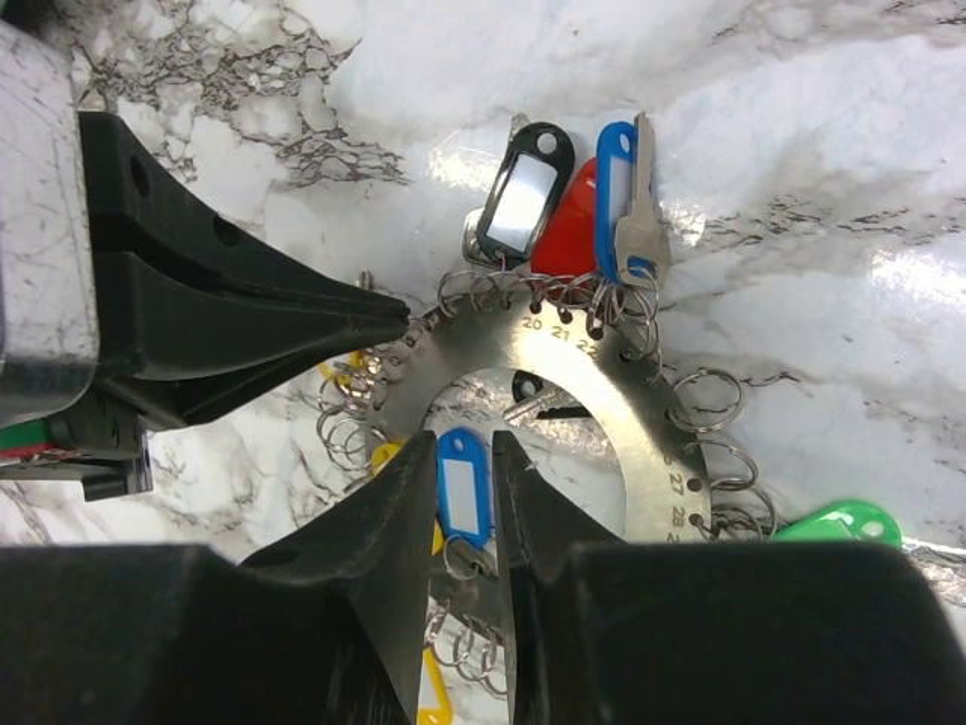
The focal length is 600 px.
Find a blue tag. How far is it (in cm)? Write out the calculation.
Position in the image: (461, 467)
Edge pixels: (459, 428), (467, 539)
Size in the image = sqrt((467 - 459)^2 + (539 - 428)^2) = 111 px
True size: about 4.5 cm
Distance from the camera = focal length * true size / size in the image = 600 * 4.5 / 111 = 24.3 cm
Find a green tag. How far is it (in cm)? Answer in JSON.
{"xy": [847, 520], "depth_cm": 17.1}
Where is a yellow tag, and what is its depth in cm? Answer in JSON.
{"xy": [433, 701], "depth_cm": 25.8}
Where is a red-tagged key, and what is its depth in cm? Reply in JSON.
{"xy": [565, 248], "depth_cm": 19.3}
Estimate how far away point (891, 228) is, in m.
0.158
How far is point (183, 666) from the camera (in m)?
0.036
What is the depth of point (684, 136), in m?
0.178
